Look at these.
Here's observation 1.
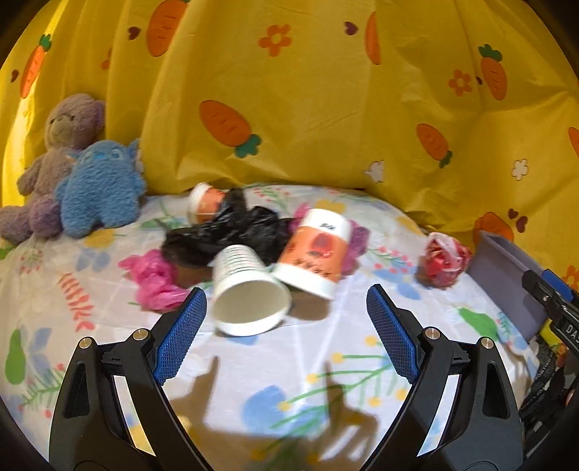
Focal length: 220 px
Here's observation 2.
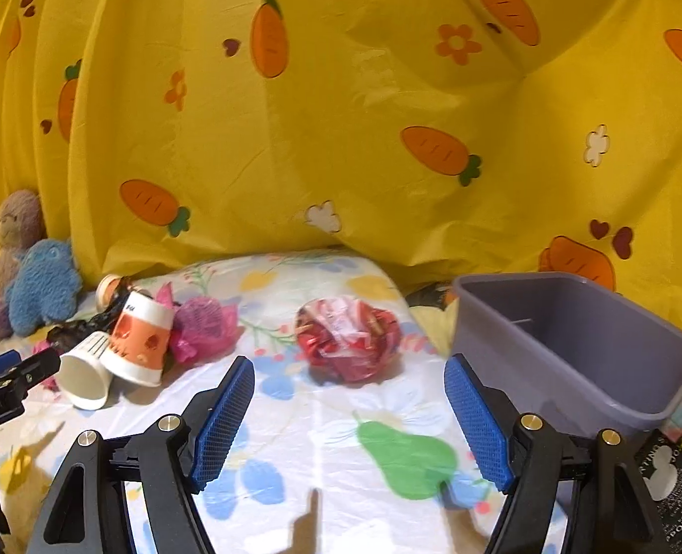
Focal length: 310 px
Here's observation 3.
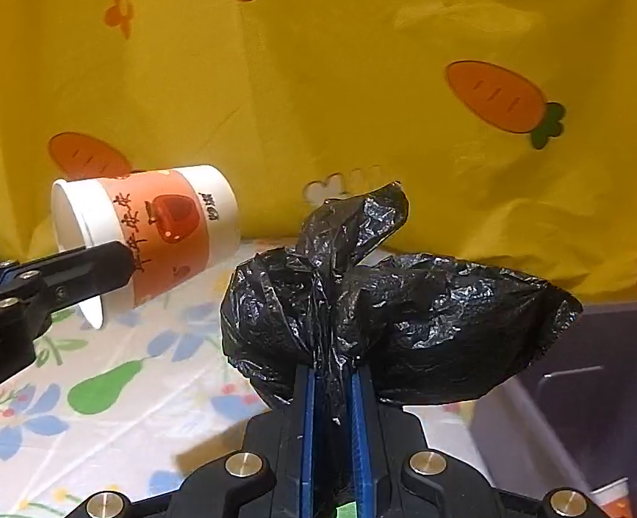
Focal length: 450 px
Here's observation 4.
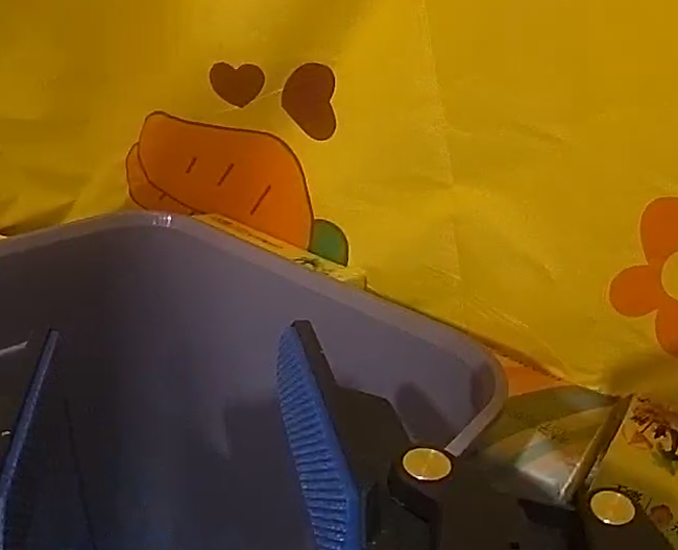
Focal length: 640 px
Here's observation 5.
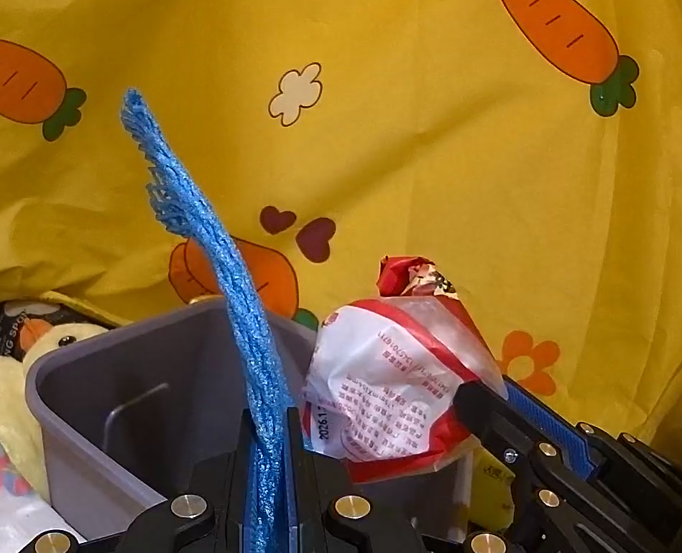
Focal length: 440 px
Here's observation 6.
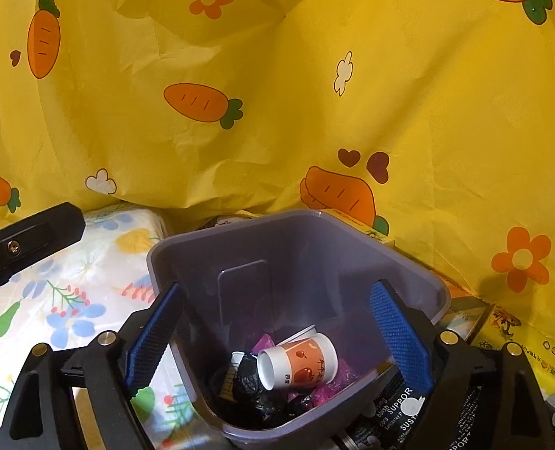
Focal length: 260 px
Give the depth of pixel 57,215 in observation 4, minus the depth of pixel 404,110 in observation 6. 28.3 cm
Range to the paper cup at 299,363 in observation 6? approximately 27.4 cm
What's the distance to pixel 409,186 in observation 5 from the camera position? approximately 41.7 cm
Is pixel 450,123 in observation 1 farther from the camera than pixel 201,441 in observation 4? yes
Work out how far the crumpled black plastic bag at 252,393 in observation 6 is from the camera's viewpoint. approximately 27.8 cm
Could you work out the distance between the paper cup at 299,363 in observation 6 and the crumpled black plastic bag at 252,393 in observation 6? approximately 7.5 cm
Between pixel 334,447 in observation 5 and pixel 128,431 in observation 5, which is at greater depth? pixel 128,431 in observation 5
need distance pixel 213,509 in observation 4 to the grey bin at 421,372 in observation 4 approximately 18.6 cm
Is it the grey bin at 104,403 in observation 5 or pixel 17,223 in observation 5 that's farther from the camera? pixel 17,223 in observation 5
